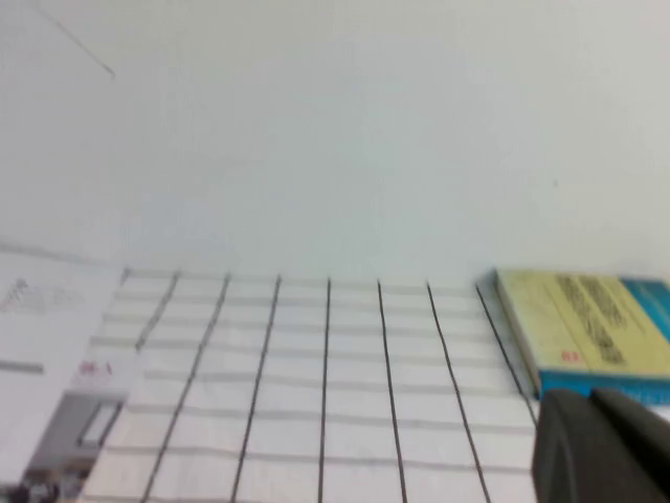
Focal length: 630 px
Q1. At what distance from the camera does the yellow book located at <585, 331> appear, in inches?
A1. 20.0 inches

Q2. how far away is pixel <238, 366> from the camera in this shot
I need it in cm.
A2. 47.0 centimetres

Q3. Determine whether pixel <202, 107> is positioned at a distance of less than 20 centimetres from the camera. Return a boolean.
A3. False

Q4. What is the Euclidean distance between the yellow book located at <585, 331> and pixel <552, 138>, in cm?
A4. 16.7 centimetres

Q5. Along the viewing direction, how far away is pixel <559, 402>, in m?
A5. 0.108 metres

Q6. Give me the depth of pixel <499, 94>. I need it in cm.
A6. 52.9 centimetres

